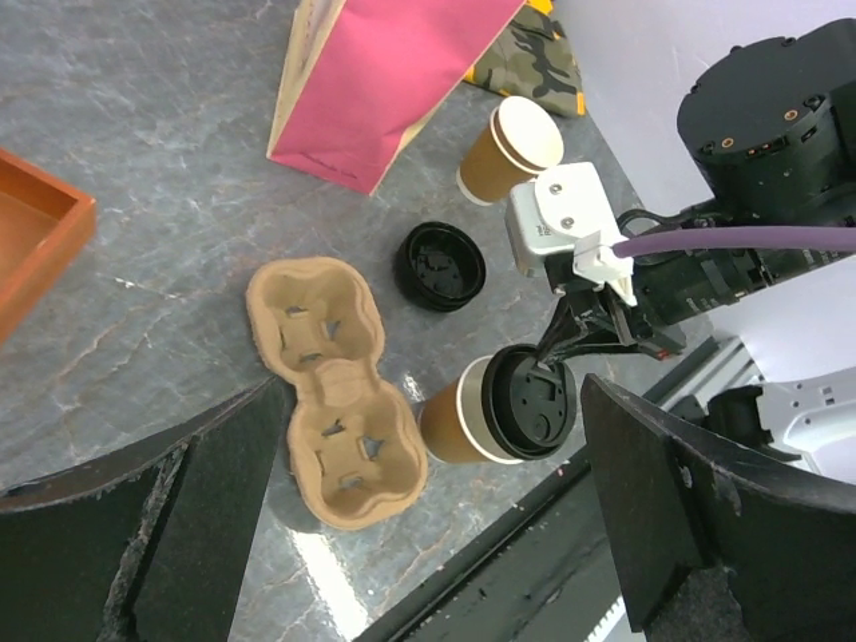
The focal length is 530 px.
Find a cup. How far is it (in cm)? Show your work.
Pixel: (522, 143)
Edge pixels: (456, 178), (551, 118)
Apparent size = sqrt((551 - 456)^2 + (178 - 118)^2) = 112 px
Actual size ≈ 12.5 cm
Distance = focal length * actual size / apparent size = 530 * 12.5 / 112 = 59.2 cm
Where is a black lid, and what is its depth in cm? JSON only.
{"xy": [527, 395], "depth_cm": 38.4}
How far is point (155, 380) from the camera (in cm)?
38.2
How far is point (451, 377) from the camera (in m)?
0.52
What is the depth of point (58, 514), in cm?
6.1
